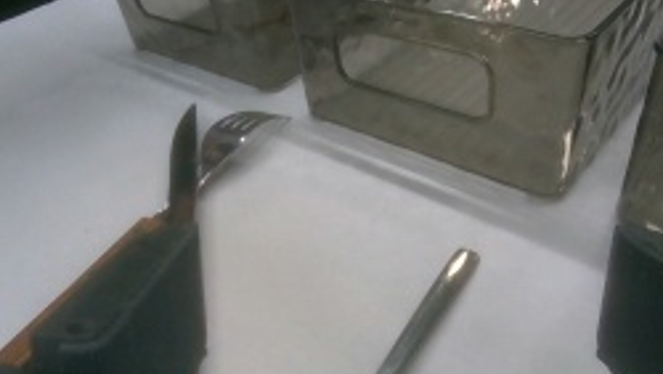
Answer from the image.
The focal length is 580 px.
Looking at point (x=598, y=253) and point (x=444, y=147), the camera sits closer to point (x=598, y=253).
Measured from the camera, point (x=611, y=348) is 10cm away.
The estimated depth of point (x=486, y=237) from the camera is 24cm.
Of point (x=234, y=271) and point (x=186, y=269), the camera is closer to point (x=186, y=269).
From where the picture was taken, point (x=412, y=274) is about 23cm away.
